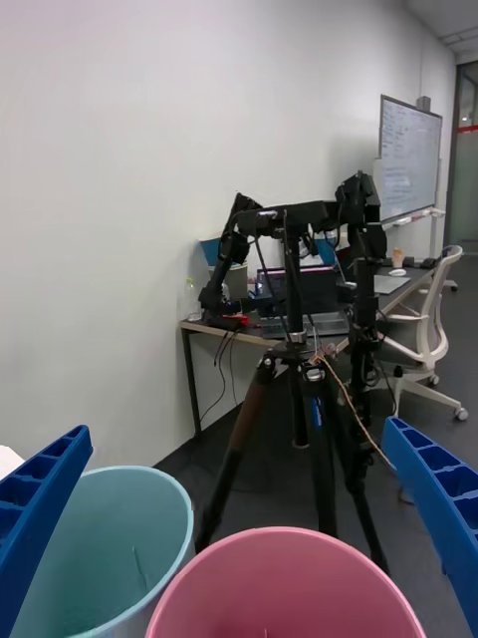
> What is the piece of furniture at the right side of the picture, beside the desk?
A white office chair
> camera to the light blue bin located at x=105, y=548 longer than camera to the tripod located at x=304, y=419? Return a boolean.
false
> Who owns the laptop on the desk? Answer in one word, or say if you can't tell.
Can't tell
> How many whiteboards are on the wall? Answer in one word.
One
